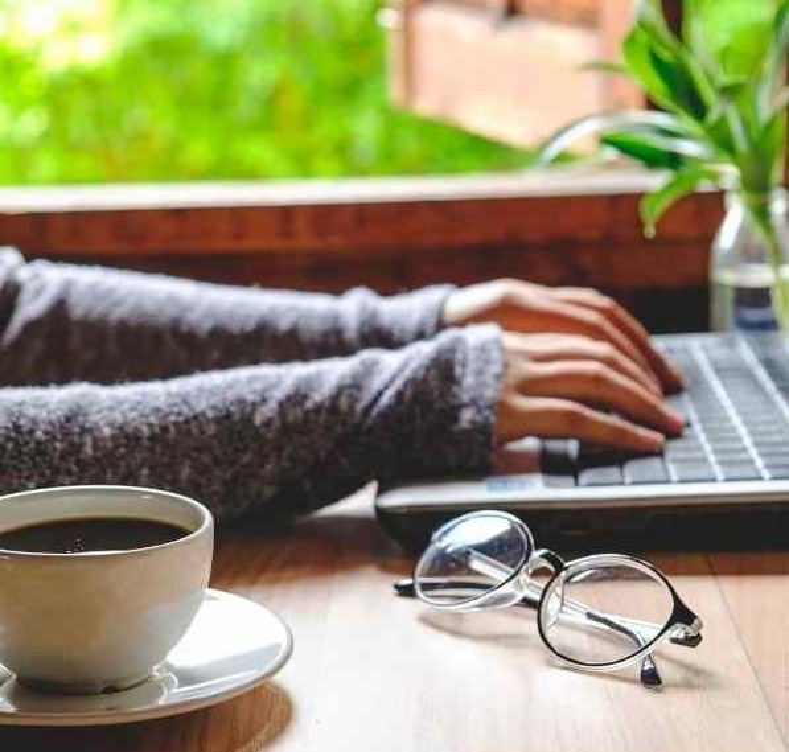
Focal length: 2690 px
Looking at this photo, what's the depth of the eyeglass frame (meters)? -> About 1.18 meters from the camera.
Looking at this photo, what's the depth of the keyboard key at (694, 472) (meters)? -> About 1.29 meters from the camera.
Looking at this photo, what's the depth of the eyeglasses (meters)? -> About 1.17 meters from the camera.
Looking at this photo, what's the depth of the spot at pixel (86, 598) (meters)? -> About 1.05 meters from the camera.
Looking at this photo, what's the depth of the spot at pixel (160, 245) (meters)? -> About 1.81 meters from the camera.
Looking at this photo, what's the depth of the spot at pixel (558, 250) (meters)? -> About 1.81 meters from the camera.
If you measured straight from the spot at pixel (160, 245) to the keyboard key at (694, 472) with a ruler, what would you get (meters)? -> Around 0.62 meters, point to point.
